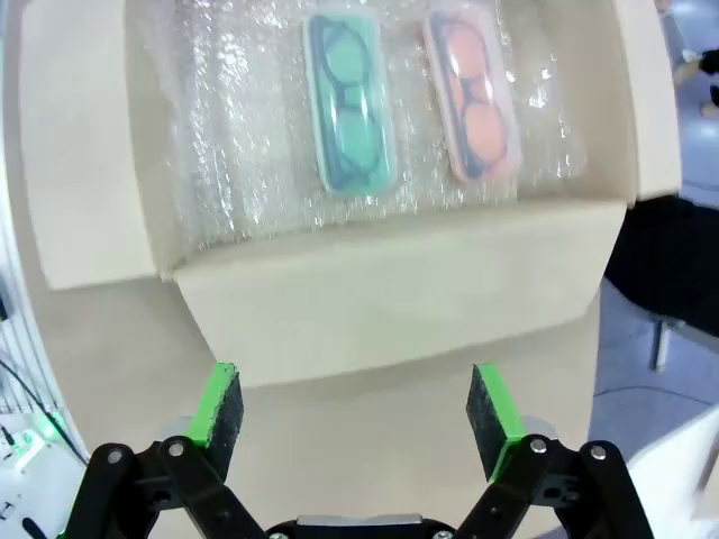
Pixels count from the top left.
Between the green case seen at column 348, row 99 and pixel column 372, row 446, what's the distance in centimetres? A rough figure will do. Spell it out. thirty-three centimetres
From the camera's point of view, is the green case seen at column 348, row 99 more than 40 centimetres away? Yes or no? no
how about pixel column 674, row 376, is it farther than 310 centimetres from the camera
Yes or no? no
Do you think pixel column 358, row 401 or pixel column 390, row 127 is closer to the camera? pixel column 390, row 127
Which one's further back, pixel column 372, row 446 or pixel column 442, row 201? pixel column 372, row 446
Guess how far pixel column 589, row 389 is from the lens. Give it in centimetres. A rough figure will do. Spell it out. forty-three centimetres
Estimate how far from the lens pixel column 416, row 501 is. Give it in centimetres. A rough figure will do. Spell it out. forty-three centimetres
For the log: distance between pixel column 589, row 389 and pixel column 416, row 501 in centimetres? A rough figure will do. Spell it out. twenty-five centimetres
